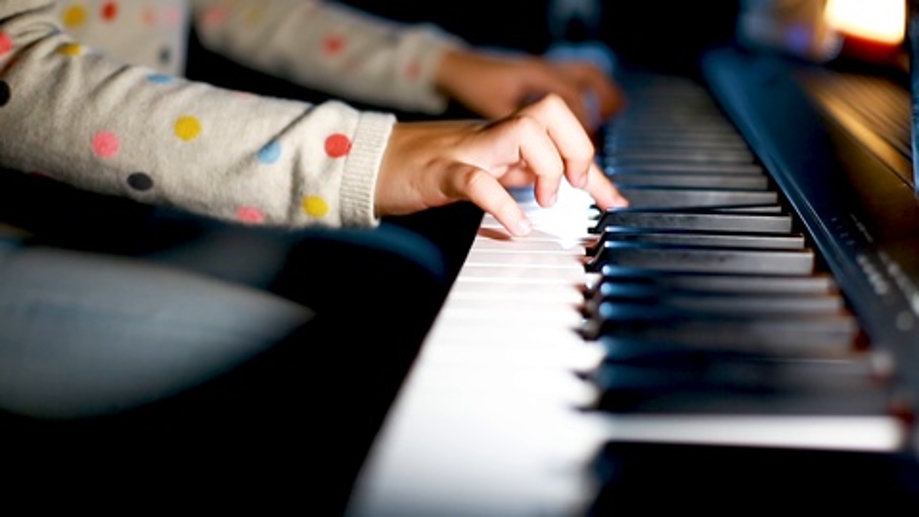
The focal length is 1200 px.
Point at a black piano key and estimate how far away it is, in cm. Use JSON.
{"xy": [736, 374], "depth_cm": 33.8}
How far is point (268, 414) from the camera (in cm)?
47.4
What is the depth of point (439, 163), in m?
0.44
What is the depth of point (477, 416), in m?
0.33
